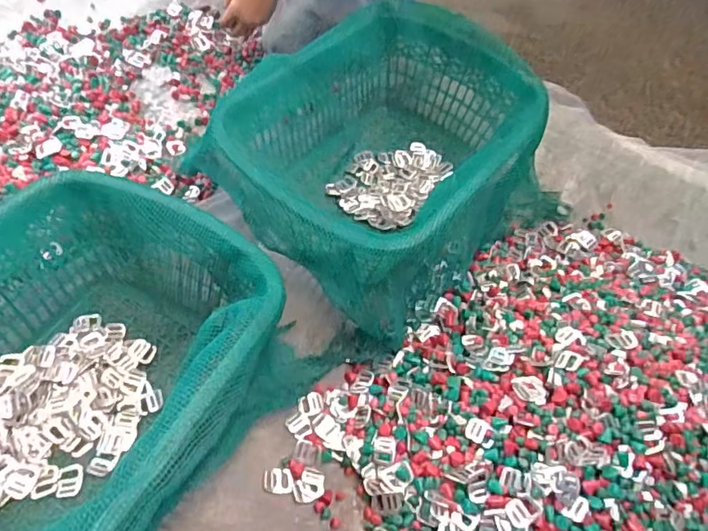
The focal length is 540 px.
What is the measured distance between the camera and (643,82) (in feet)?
4.625

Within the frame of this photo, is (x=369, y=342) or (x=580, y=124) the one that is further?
(x=580, y=124)

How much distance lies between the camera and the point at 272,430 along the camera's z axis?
63.5 centimetres

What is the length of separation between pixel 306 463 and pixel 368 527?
98 mm

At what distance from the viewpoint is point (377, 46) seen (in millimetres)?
948

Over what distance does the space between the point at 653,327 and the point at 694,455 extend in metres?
0.161

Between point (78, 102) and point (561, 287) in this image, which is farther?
point (78, 102)

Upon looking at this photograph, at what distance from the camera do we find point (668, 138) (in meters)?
1.295

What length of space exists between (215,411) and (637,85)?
1391 millimetres

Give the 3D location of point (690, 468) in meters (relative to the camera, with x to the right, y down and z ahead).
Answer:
(0.363, 0.219, 0.584)

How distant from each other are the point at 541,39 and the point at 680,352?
1.144 m

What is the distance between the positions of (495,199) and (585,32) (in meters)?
1.068

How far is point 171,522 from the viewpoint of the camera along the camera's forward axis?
563 mm

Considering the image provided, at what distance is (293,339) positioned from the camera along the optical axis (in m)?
0.727

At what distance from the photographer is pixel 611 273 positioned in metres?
0.787

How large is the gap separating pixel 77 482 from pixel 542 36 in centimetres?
154.4

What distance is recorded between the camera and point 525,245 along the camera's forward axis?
833mm

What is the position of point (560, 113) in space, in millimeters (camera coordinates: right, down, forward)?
(402, -297, 1062)

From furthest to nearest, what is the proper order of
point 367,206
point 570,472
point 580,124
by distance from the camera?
point 580,124, point 367,206, point 570,472

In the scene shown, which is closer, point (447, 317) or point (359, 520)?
point (359, 520)

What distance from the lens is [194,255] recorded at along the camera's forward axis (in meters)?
0.668

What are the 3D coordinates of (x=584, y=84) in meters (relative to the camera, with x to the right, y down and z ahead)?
(0.591, -0.465, 1.400)

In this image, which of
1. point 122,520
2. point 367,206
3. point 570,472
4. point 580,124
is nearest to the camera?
point 122,520
